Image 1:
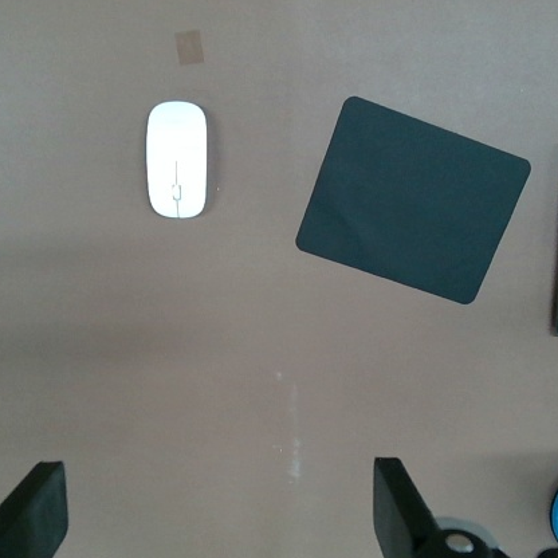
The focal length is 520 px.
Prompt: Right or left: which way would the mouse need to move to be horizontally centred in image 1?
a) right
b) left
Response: a)

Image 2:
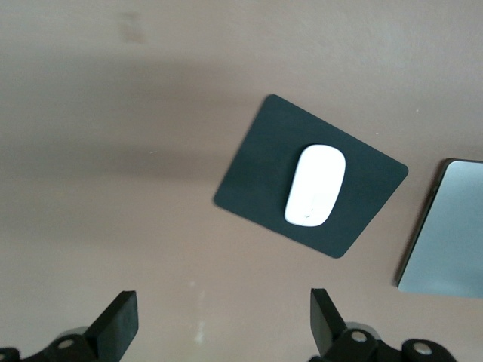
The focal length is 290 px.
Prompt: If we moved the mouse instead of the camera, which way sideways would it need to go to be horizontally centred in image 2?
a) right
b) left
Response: b)

